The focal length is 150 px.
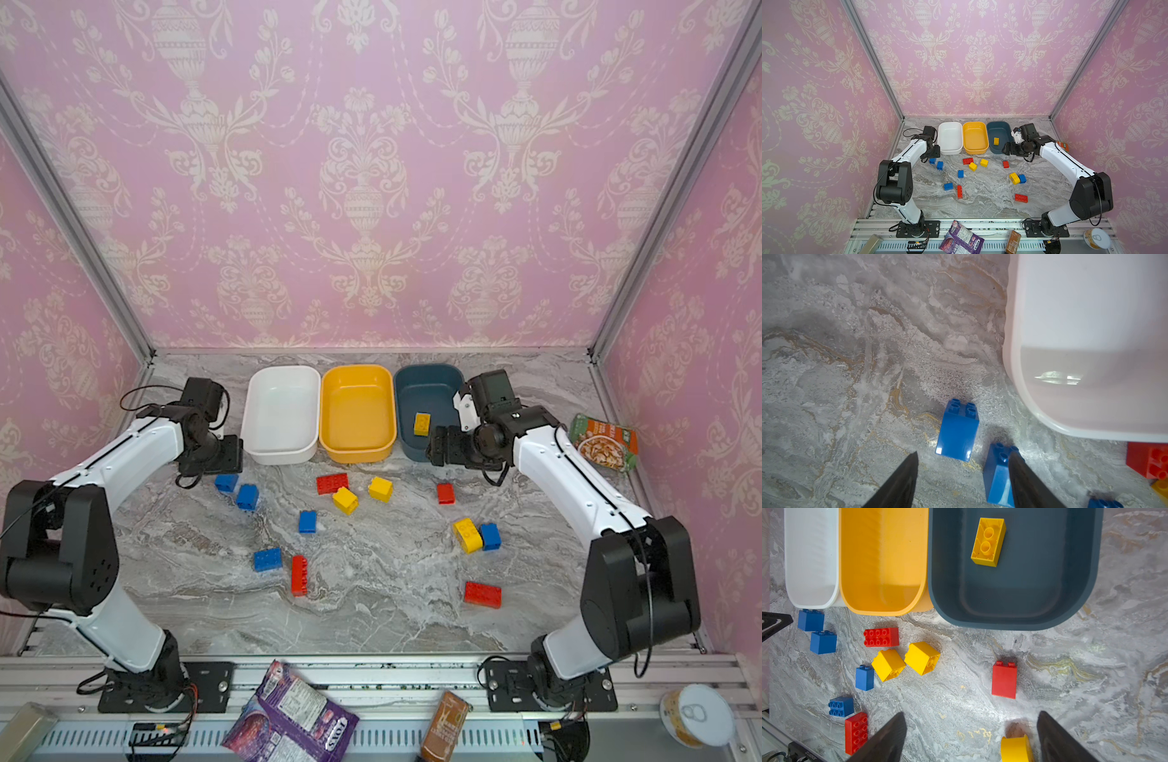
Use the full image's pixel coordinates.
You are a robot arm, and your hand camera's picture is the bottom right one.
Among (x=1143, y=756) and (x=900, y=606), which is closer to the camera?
(x=1143, y=756)

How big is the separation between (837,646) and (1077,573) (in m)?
0.467

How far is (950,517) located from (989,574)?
0.087 metres

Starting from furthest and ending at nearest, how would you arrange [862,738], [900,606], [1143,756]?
[862,738], [900,606], [1143,756]

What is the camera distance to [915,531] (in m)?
0.257

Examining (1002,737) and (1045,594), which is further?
(1002,737)

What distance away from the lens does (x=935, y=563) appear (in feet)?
0.599

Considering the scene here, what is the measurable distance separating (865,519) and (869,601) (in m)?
0.131

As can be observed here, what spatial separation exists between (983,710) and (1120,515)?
279 millimetres

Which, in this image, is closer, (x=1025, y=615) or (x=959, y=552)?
(x=1025, y=615)

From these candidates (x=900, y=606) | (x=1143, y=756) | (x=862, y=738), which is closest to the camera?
(x=1143, y=756)

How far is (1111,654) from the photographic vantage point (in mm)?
167

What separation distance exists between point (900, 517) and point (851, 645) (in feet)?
0.869

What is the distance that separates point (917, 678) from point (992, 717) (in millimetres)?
141

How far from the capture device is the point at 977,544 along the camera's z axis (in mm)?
197

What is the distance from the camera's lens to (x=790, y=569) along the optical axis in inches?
12.04

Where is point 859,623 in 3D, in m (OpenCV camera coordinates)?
(-0.224, -0.022, 0.330)

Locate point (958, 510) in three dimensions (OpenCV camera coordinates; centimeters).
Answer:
(-0.9, -16.7, 21.7)

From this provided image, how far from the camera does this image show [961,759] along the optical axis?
247 millimetres

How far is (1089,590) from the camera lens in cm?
12.0

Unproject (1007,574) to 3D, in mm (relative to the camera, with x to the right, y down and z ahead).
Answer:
(58, -76, 204)

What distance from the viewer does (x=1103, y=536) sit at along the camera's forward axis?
165 mm

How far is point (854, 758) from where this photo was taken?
67 mm
